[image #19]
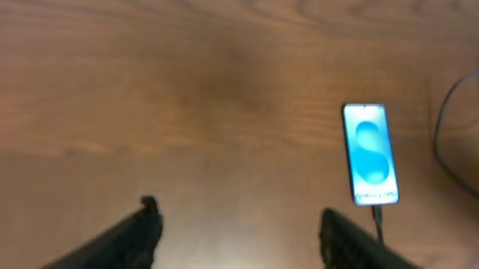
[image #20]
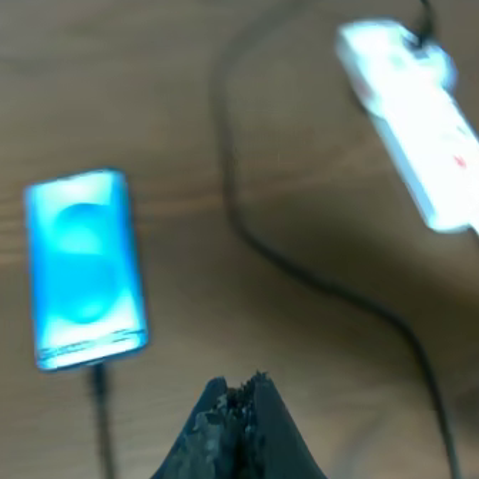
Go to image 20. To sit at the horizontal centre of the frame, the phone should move right.
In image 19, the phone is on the right.
